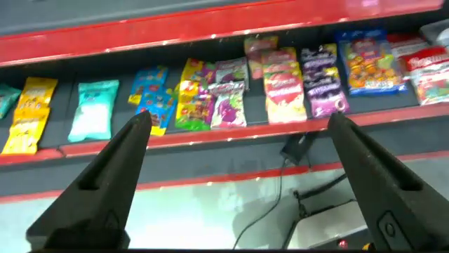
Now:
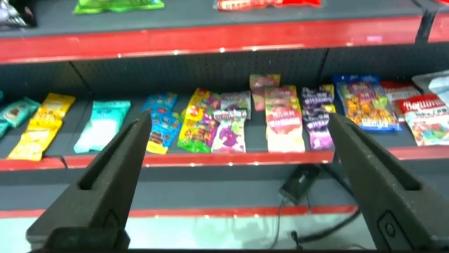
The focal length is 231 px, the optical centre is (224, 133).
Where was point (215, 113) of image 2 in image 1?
[210, 87]
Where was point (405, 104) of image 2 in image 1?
[411, 61]
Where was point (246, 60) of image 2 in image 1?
hidden
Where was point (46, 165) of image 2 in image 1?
[43, 156]
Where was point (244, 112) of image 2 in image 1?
[241, 82]
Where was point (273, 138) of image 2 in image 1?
[274, 109]
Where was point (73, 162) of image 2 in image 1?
[70, 151]
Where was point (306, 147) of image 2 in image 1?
[307, 115]
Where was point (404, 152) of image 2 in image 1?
[407, 112]
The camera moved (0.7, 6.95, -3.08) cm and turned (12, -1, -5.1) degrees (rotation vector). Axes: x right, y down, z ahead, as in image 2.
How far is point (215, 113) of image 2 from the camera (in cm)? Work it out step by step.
Same point in image 1: (210, 87)
Lens distortion: small
Corrected for the turn = (210, 87) rotated by (-12, 1, 5.1) degrees = (216, 135)
Parallax in y = 135 - 113 = 22 px
Pixels from centre = 135 - 133 = 2 px
Depth = (focal length × move down - pixels from centre × move ahead) / parallax = (231 × 6.95 - 2 × (-3.08)) / 22 = (1605.45 - (-6.16)) / 22 = 1611.61 / 22 = 73.3 cm
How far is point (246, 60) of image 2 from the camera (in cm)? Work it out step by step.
Same point in image 1: hidden, so can't triangulate
Depth by eye ≈ 78.4 cm
